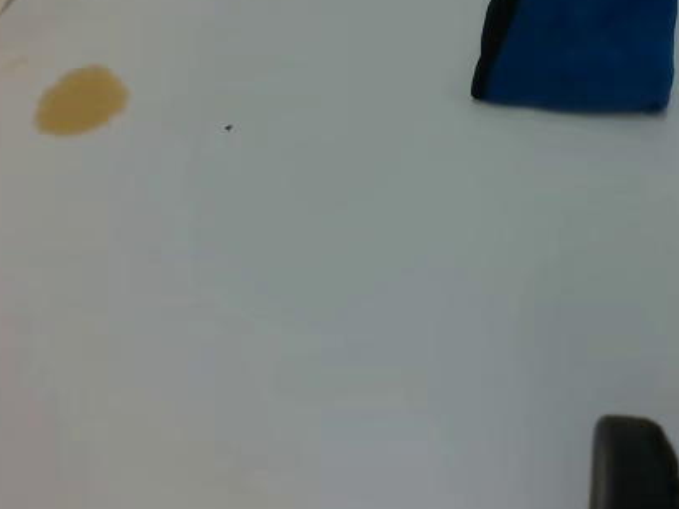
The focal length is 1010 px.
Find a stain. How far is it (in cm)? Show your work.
Position in the image: (89, 93)
Edges: (43, 132), (114, 76)
Size in the image = √((114 − 43)² + (132 − 76)²) = 90 px
True size ≈ 5.4 cm
Depth = focal length × true size / size in the image = 1010 × 5.4 / 90 = 60.6 cm
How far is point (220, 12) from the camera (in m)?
0.649
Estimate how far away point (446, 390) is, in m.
0.503
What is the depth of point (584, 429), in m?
0.487
